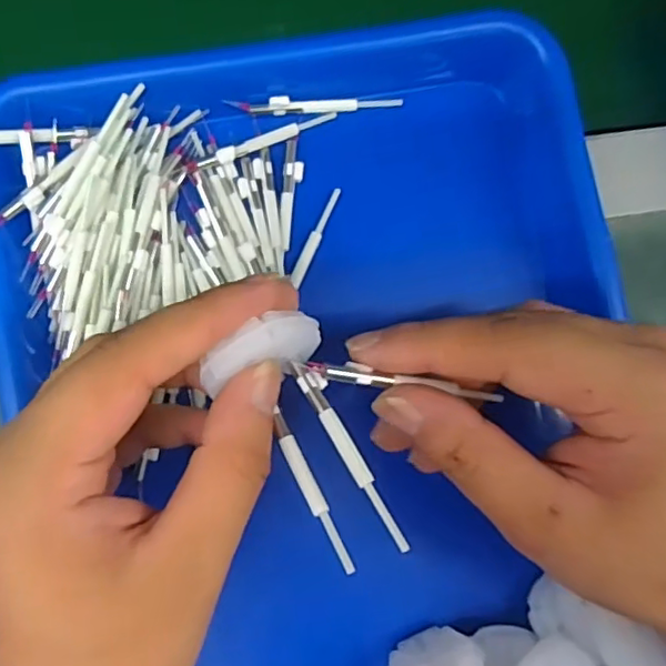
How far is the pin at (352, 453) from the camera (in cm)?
19.1
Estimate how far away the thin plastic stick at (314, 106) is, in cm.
27.9
